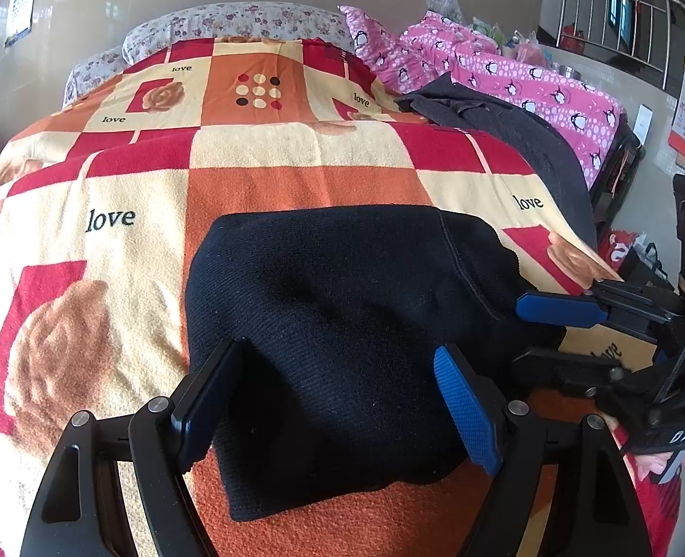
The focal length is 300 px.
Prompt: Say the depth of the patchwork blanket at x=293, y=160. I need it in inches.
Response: Around 11.3 inches

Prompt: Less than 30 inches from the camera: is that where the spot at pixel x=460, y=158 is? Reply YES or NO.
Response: YES

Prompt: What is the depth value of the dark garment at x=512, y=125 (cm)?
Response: Around 57.0 centimetres

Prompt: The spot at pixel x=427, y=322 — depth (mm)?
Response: Around 139 millimetres

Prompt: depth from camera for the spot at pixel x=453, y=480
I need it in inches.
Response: Around 4.4 inches

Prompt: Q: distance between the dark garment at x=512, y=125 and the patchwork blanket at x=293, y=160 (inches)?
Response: Around 23.7 inches

